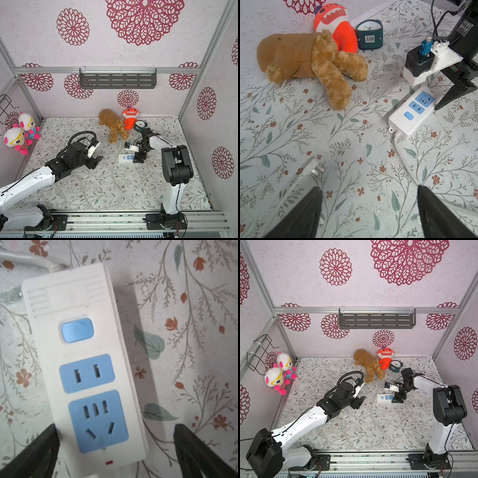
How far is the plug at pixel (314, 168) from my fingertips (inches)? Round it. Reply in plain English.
Roughly 8 inches.
